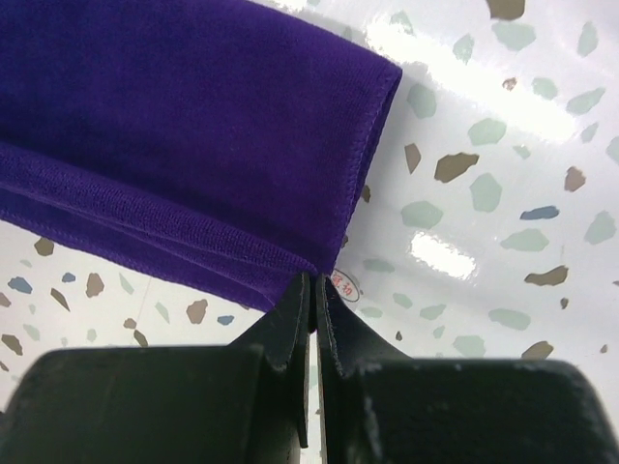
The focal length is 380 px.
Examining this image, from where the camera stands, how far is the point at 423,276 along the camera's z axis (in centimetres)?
20.0

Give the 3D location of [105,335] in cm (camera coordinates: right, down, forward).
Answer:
(-14.5, 6.7, 25.9)

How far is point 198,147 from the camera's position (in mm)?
187

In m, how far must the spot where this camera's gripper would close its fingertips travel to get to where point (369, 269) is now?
0.062

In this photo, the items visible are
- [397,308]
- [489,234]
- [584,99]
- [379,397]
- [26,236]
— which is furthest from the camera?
[26,236]

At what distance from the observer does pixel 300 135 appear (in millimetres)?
176

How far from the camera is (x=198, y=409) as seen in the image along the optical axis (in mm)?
30

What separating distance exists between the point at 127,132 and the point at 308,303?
0.143 metres

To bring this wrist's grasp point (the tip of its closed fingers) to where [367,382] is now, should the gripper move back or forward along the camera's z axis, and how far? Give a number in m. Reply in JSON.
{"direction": "back", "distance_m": 0.117}

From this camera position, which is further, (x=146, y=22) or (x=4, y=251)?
(x=4, y=251)

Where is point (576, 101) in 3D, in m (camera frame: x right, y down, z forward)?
(0.109, -0.058, 0.158)

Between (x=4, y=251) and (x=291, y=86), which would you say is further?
(x=4, y=251)

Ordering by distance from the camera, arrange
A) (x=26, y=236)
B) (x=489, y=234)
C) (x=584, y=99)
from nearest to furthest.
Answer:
(x=584, y=99)
(x=489, y=234)
(x=26, y=236)

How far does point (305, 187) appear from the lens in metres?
0.182

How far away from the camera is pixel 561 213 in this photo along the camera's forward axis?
6.89 inches

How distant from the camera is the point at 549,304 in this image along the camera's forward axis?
0.192 metres

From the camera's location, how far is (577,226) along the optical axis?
0.176 meters

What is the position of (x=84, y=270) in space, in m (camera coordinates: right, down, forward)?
(-0.149, 0.021, 0.242)

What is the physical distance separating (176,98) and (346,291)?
13.1 centimetres

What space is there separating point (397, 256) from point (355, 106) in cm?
7.9

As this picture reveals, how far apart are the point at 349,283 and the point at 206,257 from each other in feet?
0.262

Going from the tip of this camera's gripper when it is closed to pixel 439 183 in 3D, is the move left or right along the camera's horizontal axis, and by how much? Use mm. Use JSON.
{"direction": "right", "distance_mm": 60}

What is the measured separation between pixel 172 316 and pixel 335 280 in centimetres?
11.0

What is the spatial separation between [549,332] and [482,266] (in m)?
0.052

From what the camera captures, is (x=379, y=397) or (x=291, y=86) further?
(x=291, y=86)

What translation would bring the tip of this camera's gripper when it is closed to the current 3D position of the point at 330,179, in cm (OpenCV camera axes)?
(0.7, -4.5, 2.7)

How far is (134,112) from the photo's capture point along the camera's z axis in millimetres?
188
